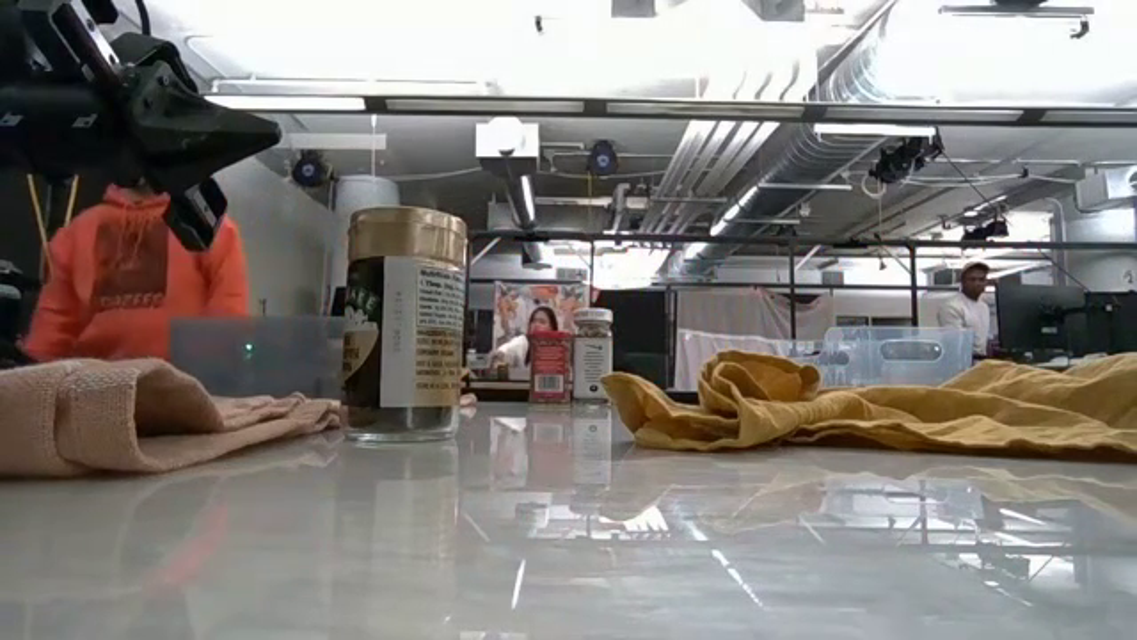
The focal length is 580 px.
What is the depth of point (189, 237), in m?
0.42
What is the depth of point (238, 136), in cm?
37.3
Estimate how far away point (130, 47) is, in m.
0.39
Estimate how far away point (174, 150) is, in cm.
38.2
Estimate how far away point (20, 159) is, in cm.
36.1
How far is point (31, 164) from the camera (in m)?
0.36
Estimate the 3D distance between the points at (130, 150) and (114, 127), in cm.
1.7
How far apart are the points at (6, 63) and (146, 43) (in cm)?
8.0
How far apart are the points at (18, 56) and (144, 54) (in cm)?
7.3
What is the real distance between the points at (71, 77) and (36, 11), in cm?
3.4
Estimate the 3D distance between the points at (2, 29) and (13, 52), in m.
0.01
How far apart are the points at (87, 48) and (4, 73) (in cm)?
10.5
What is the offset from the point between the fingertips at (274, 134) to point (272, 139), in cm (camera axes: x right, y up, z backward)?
0.0, -0.4, 0.3
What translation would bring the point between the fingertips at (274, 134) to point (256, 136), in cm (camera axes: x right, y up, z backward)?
-0.7, -0.4, 0.9
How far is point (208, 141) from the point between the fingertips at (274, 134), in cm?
3.9
